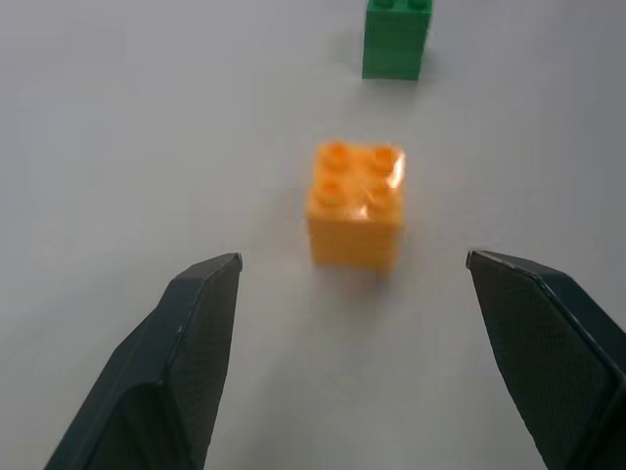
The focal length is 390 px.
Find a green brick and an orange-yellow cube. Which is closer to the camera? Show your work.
Green brick: pixel (396, 23), depth: about 18.3 cm
Orange-yellow cube: pixel (355, 198), depth: about 12.8 cm
Depths: 12.8 < 18.3
Closer to the camera: orange-yellow cube
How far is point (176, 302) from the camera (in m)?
0.069
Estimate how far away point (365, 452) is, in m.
0.107
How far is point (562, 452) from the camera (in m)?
0.065
